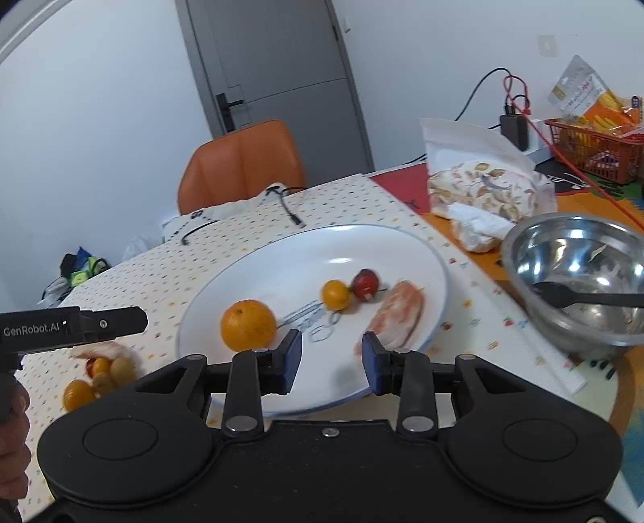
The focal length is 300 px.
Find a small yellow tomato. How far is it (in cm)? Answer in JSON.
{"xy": [334, 295], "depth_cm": 22.9}
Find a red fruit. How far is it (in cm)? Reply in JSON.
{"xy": [365, 281], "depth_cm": 23.1}
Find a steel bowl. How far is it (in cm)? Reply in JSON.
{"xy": [579, 258], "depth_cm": 17.9}
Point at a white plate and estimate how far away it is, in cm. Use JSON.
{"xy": [257, 273], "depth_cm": 28.9}
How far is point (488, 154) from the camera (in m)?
0.275
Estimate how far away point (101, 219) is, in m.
1.512
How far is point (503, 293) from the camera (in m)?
0.206
